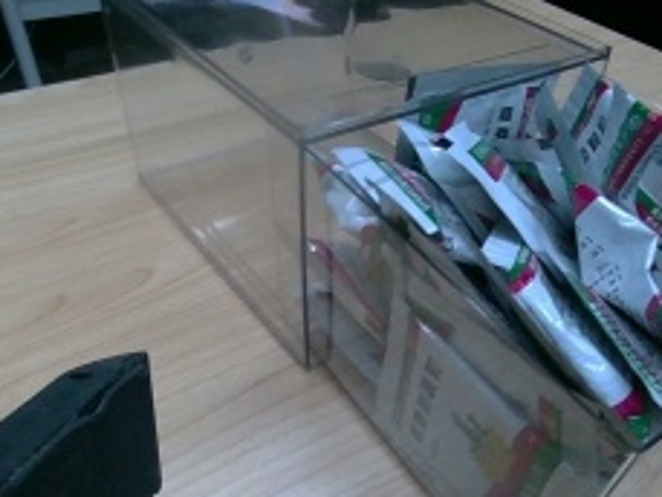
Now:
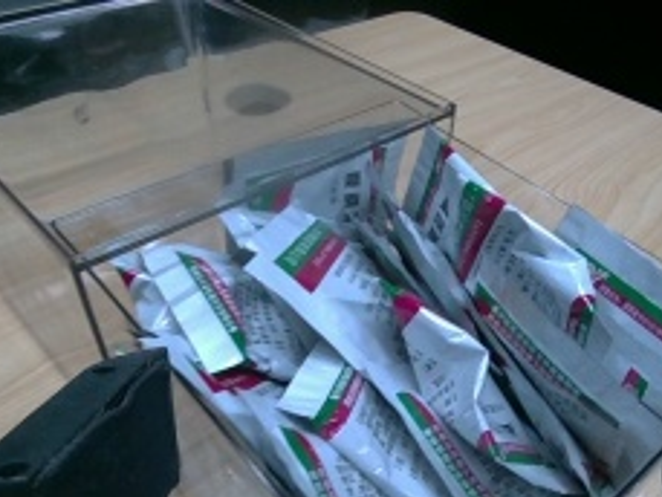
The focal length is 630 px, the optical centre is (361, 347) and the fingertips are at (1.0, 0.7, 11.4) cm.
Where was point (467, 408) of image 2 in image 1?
[636, 280]
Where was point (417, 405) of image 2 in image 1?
[582, 286]
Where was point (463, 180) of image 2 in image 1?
[631, 99]
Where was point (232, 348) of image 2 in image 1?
[428, 221]
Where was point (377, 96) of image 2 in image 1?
[535, 40]
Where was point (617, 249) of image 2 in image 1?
out of view
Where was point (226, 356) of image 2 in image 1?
[423, 226]
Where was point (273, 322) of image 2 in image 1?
[447, 215]
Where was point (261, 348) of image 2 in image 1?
[445, 229]
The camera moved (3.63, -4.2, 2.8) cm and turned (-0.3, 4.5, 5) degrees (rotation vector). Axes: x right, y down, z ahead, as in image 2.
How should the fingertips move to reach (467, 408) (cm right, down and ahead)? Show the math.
Same point in image 1: (636, 280)
Lens distortion: small
Corrected for the turn = (636, 280) rotated by (0.3, -4.5, -5) degrees = (572, 258)
Shift in y = 258 - 408 = -150 px
Pixels from centre = 258 - 347 = -89 px
Depth = (focal length * move down - pixels from centre * move ahead) / shift = (630 * (-4.2) - (-89) * 2.8) / (-150) = (-2646 - (-249.2)) / (-150) = -2396.8 / (-150) = 16.0 cm
Right of the camera = (x - centre x) * depth / focal length = (467 - 361) * 16.0 / 630 = 2.7 cm
Down from the camera = (y - centre y) * depth / focal length = (408 - 347) * 16.0 / 630 = 1.5 cm
Offset = (right, down, depth) - fingertips = (2.7, 1.5, 16.0) - (1.0, 0.7, 11.4) = (1.7, 0.8, 4.6) cm
Would the fingertips close on that exact spot? no
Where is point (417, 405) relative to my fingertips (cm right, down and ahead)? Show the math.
Same point in image 1: (582, 286)
Lens distortion: small
Corrected for the turn = (582, 286) rotated by (0.3, -4.5, -5) degrees = (522, 268)
Shift in y = 268 - 405 = -137 px
Pixels from centre = 268 - 347 = -79 px
Depth = (focal length * move down - pixels from centre * move ahead) / shift = (630 * (-4.2) - (-79) * 2.8) / (-137) = (-2646 - (-221.2)) / (-137) = -2424.8 / (-137) = 17.7 cm
Right of the camera = (x - centre x) * depth / focal length = (417 - 361) * 17.7 / 630 = 1.6 cm
Down from the camera = (y - centre y) * depth / focal length = (405 - 347) * 17.7 / 630 = 1.6 cm
Offset = (right, down, depth) - fingertips = (1.6, 1.6, 17.7) - (1.0, 0.7, 11.4) = (0.6, 0.9, 6.3) cm
Would the fingertips close on that exact spot? no
